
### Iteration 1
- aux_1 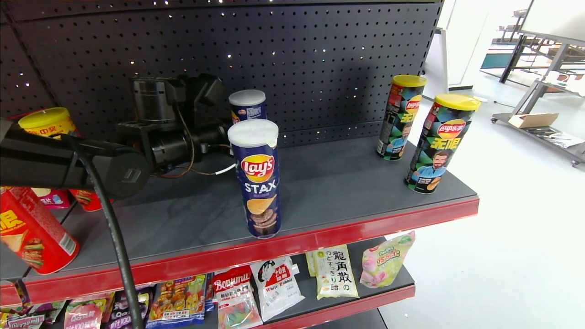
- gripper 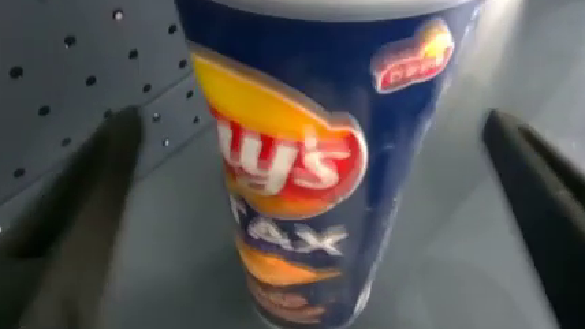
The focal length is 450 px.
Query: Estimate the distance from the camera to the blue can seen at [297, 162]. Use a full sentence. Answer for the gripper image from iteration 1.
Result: Measured from the camera, the blue can seen at [297, 162] is 3.6 inches away.

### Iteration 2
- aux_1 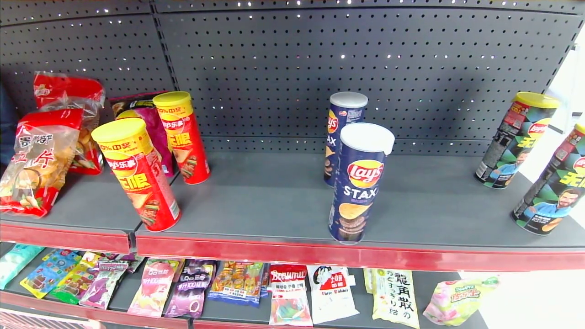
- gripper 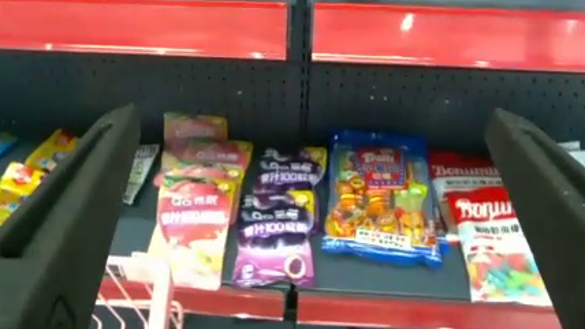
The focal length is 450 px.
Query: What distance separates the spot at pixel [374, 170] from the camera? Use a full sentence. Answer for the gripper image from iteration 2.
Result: The range from the camera to the spot at pixel [374, 170] is 27.3 inches.
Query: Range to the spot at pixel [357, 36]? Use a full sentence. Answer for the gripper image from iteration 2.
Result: The distance from the camera to the spot at pixel [357, 36] is 11.8 inches.
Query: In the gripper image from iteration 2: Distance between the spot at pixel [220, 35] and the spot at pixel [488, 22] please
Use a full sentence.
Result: The 3D distance between the spot at pixel [220, 35] and the spot at pixel [488, 22] comes to 7.2 inches.
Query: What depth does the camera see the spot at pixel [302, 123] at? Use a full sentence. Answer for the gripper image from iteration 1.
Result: The scene depth at the spot at pixel [302, 123] is 3.2 inches.
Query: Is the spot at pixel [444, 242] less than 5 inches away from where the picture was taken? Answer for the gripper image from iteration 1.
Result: No
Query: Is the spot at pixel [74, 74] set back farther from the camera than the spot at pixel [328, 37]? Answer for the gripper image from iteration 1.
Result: Yes
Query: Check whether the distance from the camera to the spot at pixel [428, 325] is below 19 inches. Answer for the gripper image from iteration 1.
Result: Yes
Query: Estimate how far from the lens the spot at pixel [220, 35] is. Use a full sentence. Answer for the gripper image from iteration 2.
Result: The distance from the camera to the spot at pixel [220, 35] is 12.0 inches.
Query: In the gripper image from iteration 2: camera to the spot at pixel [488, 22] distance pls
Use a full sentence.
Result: The camera sees the spot at pixel [488, 22] at a depth of 11.6 inches.
